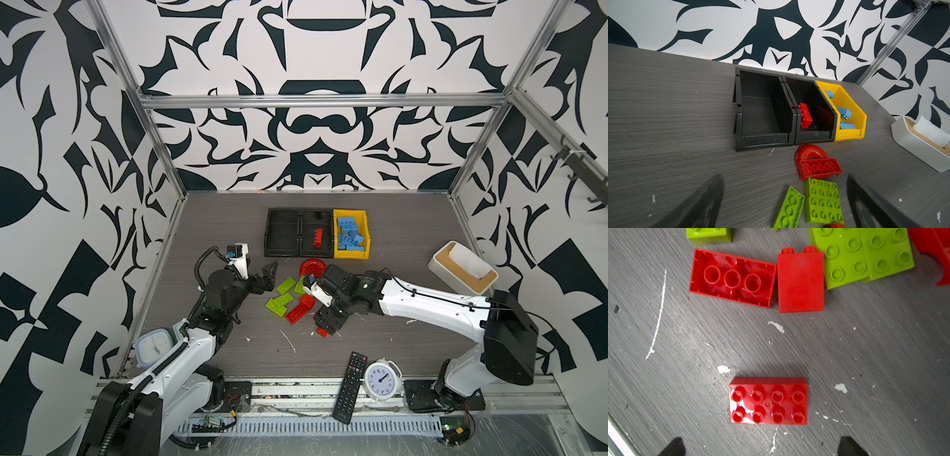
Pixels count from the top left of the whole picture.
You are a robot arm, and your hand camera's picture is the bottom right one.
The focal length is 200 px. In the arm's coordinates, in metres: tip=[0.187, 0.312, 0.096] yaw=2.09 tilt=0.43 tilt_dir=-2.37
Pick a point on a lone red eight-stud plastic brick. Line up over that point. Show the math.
Lone red eight-stud plastic brick: pixel (768, 400)
Where the gripper would land: (771, 396)
Gap right in the picture ≈ -0.003 m
Gap up in the picture ≈ -0.003 m
Picture right, in the arm's axes = (cos(yaw), sin(yaw)) = (cos(2.09), sin(2.09)) = (-0.496, 0.868)
Picture up, in the arm's axes = (-sin(yaw), cos(yaw)) = (-0.868, -0.496)
Move = gap right * picture right + gap up * picture up = -0.003 * (-0.496, 0.868) + (-0.003) * (-0.868, -0.496) = (0.004, -0.001) m
Goal = tip + move = (0.187, 0.312) + (0.004, -0.001) = (0.191, 0.311) m
Length of the move = sqrt(0.004^2 + (-0.001)^2) = 0.004 m
Lined up before moving (within 0.02 m)? 0.004 < 0.02, so yes
